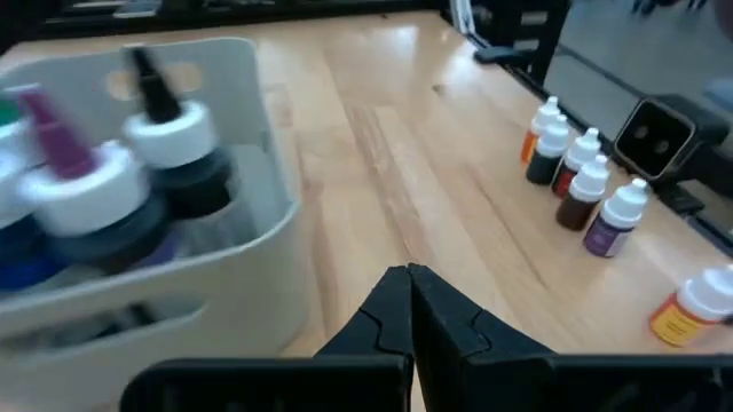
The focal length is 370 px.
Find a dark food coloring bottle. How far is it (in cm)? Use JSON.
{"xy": [172, 133], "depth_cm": 13.2}
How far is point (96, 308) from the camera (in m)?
0.105
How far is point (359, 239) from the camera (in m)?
0.226
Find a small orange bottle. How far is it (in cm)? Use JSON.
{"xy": [699, 304], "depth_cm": 16.0}
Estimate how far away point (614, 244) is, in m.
0.207
